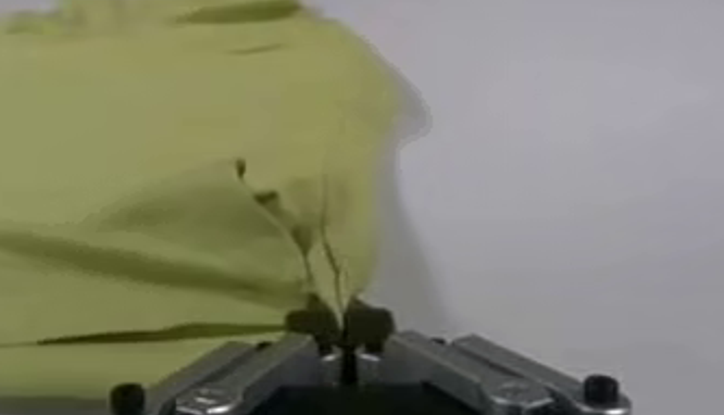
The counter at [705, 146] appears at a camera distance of 314 millimeters.
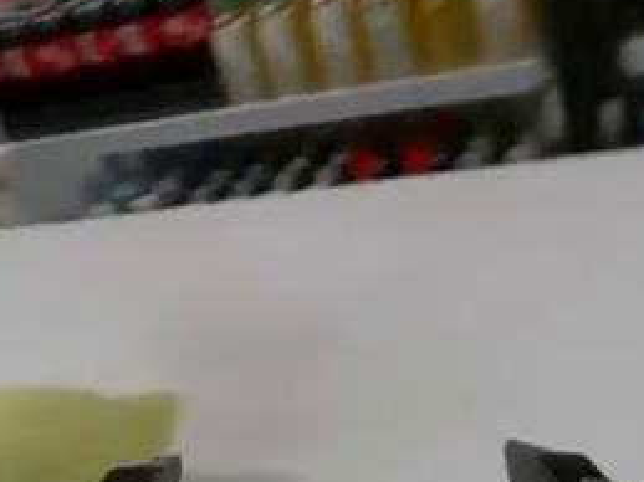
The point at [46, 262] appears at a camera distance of 632 millimeters.
